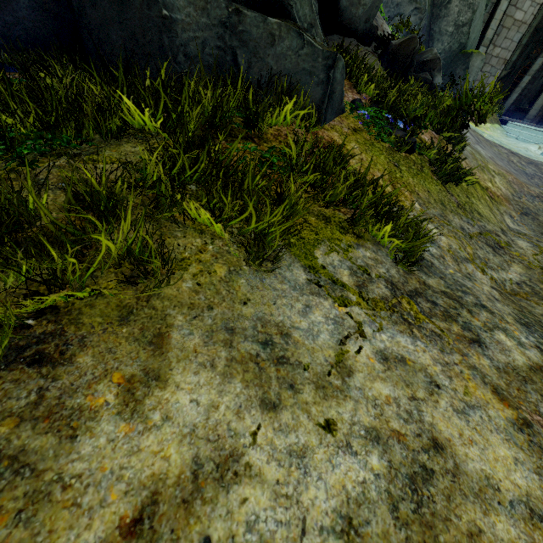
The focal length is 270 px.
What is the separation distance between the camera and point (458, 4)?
447 inches

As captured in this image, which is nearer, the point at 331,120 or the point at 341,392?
the point at 341,392

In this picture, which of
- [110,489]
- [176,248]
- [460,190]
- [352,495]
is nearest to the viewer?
[110,489]

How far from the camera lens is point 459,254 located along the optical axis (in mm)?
2857

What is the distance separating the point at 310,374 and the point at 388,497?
0.44 m

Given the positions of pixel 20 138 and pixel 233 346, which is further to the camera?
pixel 20 138

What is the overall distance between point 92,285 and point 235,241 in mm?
734

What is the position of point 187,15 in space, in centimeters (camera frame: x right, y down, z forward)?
(-83, -255, 270)

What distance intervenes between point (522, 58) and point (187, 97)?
30.4 metres

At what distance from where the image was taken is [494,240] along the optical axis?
3670 millimetres

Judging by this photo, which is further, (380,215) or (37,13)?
(37,13)

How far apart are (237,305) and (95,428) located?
67 centimetres

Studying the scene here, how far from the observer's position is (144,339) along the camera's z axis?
1.07 meters

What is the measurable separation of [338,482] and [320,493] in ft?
0.23

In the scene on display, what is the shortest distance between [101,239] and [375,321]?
52.2 inches

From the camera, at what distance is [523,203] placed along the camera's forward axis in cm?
583

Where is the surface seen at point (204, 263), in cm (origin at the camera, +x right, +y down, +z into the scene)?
(-35, -4, 141)

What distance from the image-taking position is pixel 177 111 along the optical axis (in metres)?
1.95

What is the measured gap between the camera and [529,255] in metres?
3.69

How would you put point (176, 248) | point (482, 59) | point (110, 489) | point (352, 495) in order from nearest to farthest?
point (110, 489) → point (352, 495) → point (176, 248) → point (482, 59)

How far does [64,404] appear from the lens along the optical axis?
33.9 inches

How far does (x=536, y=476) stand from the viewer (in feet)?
3.39

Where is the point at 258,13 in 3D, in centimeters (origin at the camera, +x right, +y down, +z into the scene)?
(-14, -272, 286)
